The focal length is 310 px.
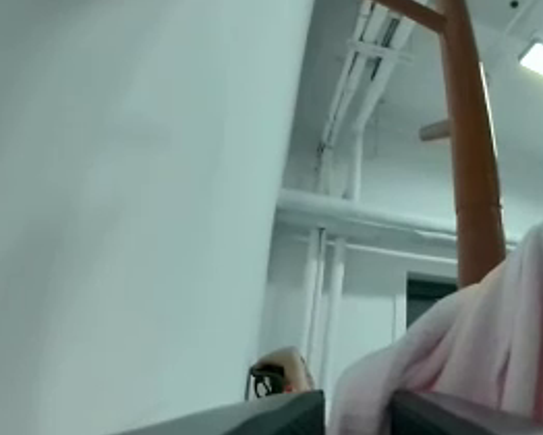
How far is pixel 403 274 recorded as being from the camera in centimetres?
186.0

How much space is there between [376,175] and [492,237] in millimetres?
1868

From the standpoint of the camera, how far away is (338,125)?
69.75 inches

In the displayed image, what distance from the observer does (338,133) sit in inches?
74.84

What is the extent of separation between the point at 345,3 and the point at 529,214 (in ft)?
6.489

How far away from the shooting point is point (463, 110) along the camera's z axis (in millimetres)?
194

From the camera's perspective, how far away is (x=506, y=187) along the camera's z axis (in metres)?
1.928

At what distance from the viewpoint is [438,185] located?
6.309ft

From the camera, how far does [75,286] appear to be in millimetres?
140

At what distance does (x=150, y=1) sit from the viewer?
0.478ft

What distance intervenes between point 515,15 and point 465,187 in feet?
6.232

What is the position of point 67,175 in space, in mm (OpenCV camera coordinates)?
(-82, -18, 122)

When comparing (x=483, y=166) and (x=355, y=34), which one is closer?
(x=483, y=166)

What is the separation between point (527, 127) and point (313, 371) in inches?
91.11

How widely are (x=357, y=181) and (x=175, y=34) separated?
1605 millimetres

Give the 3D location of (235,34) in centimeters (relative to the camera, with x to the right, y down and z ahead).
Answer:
(-4.4, -18.7, 30.9)

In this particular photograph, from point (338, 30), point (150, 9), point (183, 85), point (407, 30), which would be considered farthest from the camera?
point (338, 30)

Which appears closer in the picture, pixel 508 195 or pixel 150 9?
pixel 150 9

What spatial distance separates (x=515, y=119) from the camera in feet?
5.876

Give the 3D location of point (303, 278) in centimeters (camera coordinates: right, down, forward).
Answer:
(18.3, 36.2, 183.1)

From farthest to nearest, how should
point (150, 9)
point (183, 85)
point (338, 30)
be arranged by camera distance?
point (338, 30) > point (183, 85) > point (150, 9)

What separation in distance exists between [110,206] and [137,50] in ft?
0.257

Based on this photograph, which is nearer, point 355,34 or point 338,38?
point 355,34
